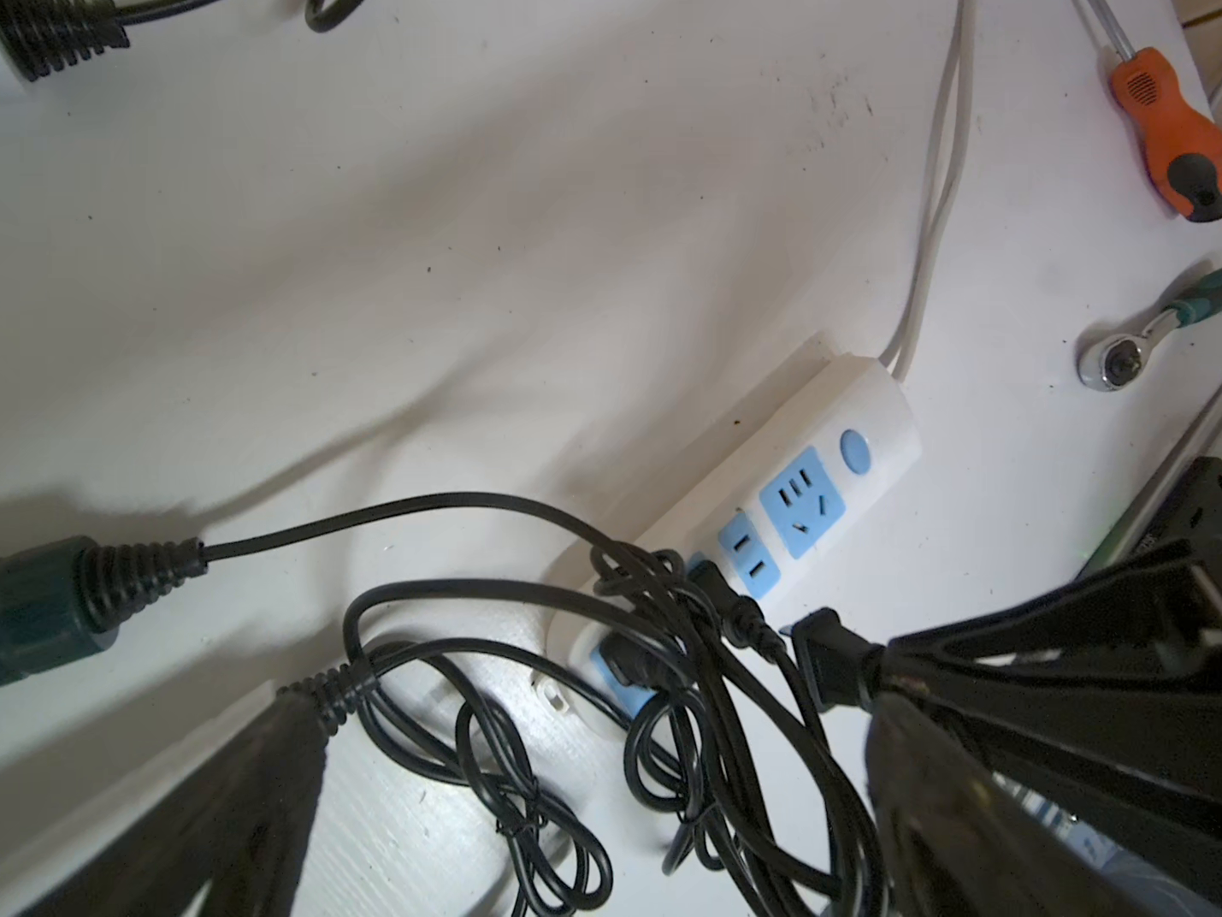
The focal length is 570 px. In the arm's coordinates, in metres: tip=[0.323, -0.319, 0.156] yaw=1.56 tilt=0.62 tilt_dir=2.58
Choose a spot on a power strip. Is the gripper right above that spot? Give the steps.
Power strip: pixel (802, 480)
Where the gripper would land: (467, 558)
Gap right in the image: about 0.135 m
Gap up in the image: about 0.026 m
Image right, in the arm's axes = (cos(yaw), sin(yaw)) = (cos(1.56), sin(1.56)) = (0.011, 1.000)
Image up, in the arm's axes = (-sin(yaw), cos(yaw)) = (-1.000, 0.011)
Move = gap right * image right + gap up * image up = 0.135 * (0.011, 1.000) + 0.026 * (-1.000, 0.011) = (-0.025, 0.135) m
Target = tip + move = (0.323, -0.319) + (-0.025, 0.135) = (0.298, -0.184) m
Length of the move = sqrt((-0.025)^2 + 0.135^2) = 0.137 m
Lined up (within 0.02 m)? 0.137 >= 0.02, so no
